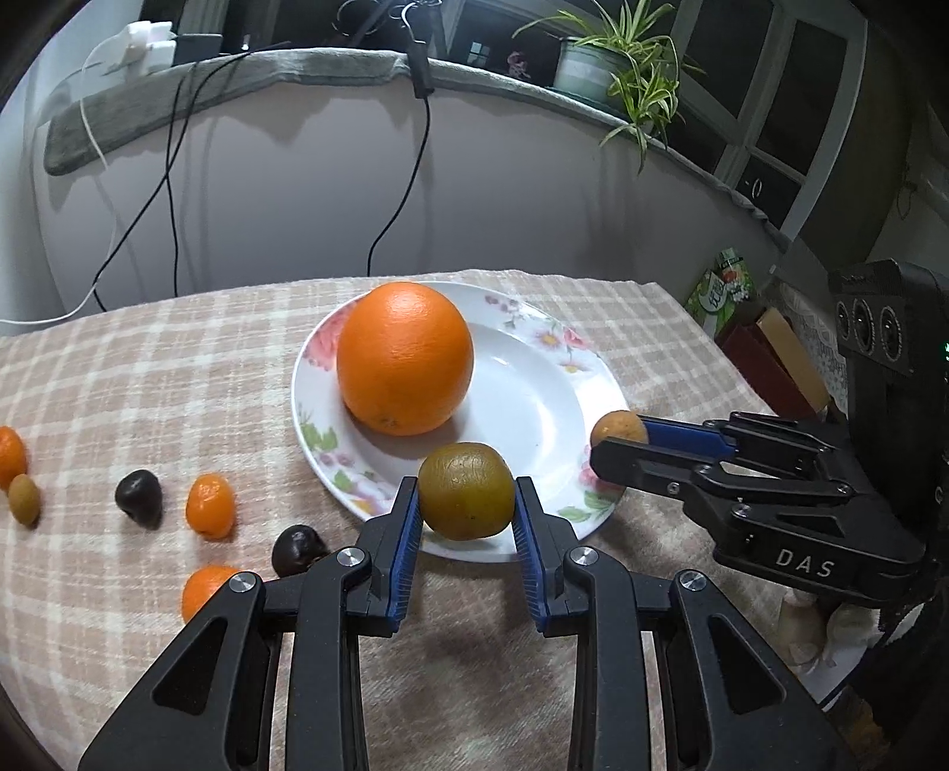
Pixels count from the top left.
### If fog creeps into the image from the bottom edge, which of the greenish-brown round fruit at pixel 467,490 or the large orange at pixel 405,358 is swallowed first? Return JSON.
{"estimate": "the greenish-brown round fruit"}

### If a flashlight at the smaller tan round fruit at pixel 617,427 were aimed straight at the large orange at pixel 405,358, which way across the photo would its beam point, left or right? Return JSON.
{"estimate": "left"}

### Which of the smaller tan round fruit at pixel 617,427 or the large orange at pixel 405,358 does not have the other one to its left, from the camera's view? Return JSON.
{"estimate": "the large orange"}

